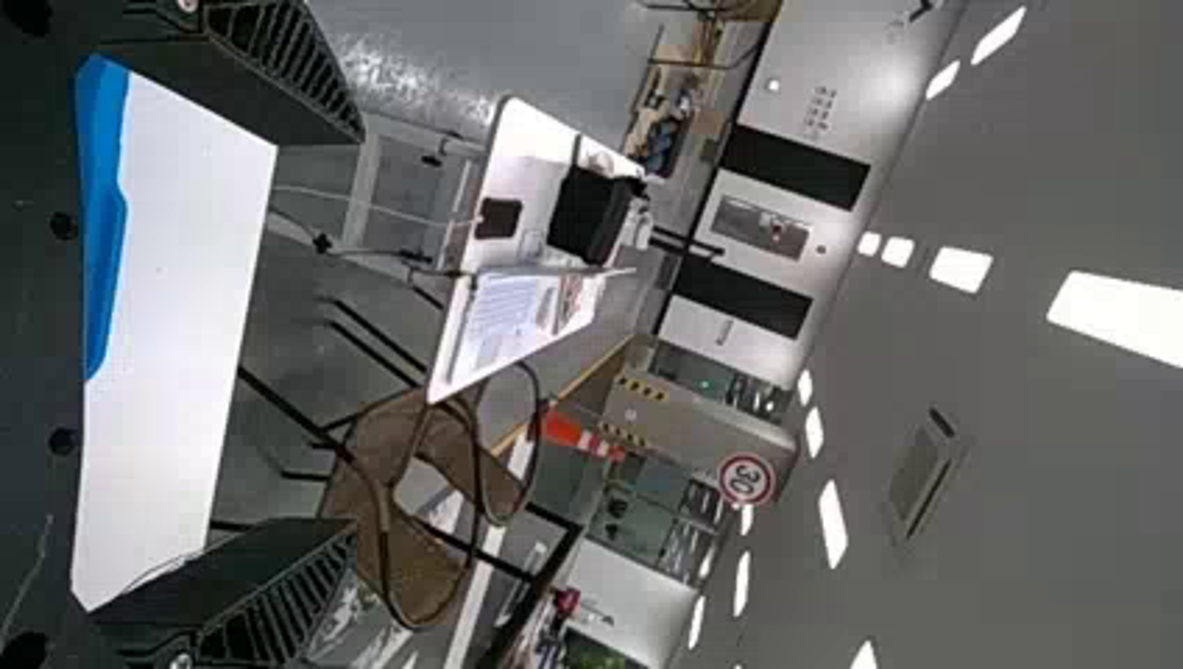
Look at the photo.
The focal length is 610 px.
Give your best guess for how wide the round sign located at (746, 469) is. Use a full sentence.
The real width of the round sign located at (746, 469) is roughly 0.44 m.

